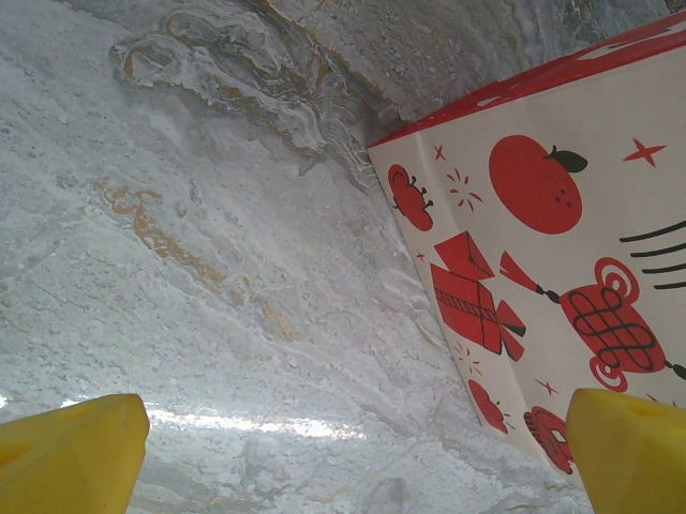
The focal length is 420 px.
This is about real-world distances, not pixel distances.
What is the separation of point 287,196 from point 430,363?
0.461 ft

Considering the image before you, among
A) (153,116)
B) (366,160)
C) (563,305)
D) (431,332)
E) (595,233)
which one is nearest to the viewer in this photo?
(595,233)

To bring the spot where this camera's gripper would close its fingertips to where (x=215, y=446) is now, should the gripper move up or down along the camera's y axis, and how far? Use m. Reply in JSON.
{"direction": "down", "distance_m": 0.063}

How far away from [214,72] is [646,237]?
19.0 centimetres

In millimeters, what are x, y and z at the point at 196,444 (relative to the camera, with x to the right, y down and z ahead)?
(-78, 96, 213)

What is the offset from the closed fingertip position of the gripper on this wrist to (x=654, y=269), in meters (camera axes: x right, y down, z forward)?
(0.092, -0.031, 0.034)

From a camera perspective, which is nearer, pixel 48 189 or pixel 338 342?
pixel 48 189

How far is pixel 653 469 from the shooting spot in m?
0.068

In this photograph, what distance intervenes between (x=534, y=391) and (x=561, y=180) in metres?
0.121

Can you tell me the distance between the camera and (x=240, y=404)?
22.1cm

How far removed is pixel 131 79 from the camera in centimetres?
18.6

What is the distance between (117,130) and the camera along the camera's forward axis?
0.608 ft

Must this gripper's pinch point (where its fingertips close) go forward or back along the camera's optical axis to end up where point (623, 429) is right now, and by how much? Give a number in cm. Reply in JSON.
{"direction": "back", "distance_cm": 1.8}

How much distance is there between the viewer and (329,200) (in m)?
0.231

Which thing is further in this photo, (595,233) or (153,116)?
(153,116)

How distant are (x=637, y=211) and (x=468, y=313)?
0.391 feet

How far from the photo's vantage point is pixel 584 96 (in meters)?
0.123

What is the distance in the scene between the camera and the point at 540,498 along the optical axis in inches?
12.99

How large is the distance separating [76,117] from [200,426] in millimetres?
156

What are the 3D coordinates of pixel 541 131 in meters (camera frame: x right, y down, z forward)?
(0.065, -0.042, 0.139)

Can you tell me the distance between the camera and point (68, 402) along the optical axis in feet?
0.615

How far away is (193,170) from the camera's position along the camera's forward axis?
0.200m

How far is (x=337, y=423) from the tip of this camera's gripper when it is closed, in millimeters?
166

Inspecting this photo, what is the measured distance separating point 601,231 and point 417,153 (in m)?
0.094

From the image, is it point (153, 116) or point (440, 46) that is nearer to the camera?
point (153, 116)

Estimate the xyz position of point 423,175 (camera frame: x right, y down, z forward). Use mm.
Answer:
(37, -41, 207)

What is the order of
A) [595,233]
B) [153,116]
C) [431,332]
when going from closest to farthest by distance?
[595,233]
[153,116]
[431,332]
